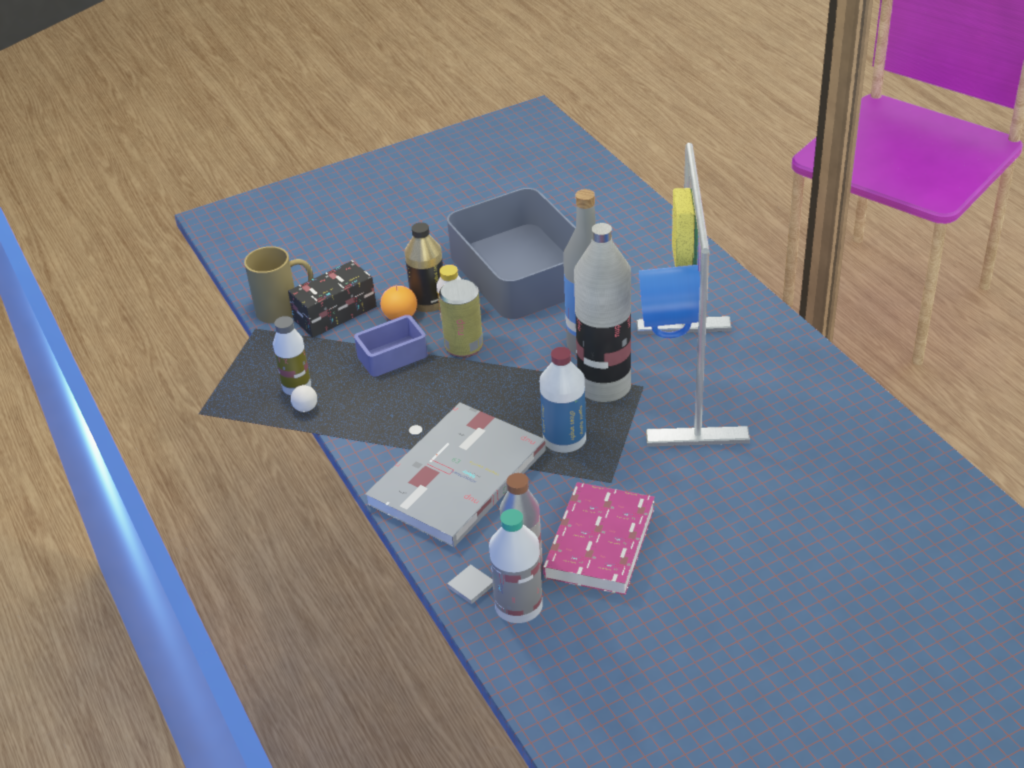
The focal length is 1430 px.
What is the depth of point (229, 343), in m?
3.846
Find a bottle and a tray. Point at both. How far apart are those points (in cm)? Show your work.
Bottle: at (563, 403), depth ≈ 217.6 cm
Tray: at (391, 345), depth ≈ 246.3 cm
Offset across the image ≈ 30.1 cm
Depth offset = 246.3 − 217.6 = 28.7 cm
Straight-line distance = √(offset across the image² + depth offset²) = √(30.1² + 28.7²) = 41.6 cm
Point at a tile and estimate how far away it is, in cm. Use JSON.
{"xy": [470, 584], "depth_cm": 203.9}
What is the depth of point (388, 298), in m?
2.483
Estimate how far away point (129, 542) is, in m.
1.744
